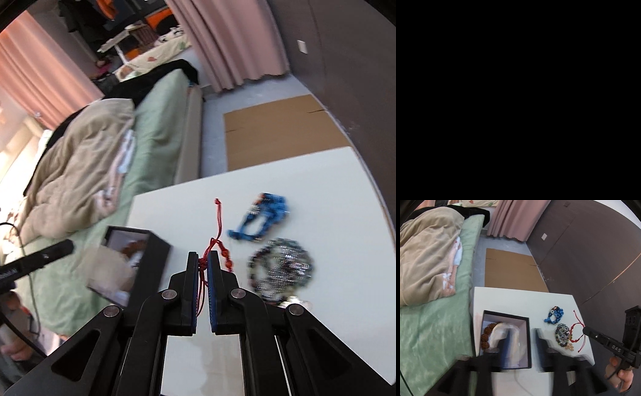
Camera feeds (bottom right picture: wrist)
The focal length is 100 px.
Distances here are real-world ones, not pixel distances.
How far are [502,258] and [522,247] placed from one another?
0.574 meters

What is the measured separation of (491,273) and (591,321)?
3.294 ft

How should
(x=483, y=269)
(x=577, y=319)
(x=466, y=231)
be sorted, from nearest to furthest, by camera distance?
(x=577, y=319) < (x=466, y=231) < (x=483, y=269)

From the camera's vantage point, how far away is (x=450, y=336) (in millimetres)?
183

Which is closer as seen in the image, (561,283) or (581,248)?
(581,248)

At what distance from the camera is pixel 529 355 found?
0.608ft

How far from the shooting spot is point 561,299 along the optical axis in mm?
415

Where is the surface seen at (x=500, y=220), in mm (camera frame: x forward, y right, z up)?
(1098, -279, 1110)

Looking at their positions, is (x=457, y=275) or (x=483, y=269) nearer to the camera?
(x=457, y=275)

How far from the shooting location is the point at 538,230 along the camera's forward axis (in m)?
1.290

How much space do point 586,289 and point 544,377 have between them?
0.744 metres

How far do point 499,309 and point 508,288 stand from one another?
2.189ft

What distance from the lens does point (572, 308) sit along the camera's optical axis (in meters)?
0.414

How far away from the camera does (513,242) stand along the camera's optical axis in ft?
4.951

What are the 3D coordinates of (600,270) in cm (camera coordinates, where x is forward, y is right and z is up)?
(57.1, 61.5, 22.9)

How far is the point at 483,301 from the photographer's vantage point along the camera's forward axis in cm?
26.9

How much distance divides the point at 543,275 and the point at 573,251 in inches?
20.14

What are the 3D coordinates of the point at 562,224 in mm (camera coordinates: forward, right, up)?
(869, 488, 886)

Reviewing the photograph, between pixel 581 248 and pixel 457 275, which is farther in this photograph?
pixel 581 248

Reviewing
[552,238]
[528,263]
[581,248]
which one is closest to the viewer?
[581,248]

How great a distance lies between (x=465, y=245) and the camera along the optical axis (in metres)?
0.382

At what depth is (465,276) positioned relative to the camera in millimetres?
302

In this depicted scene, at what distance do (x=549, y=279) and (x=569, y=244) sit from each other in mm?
465
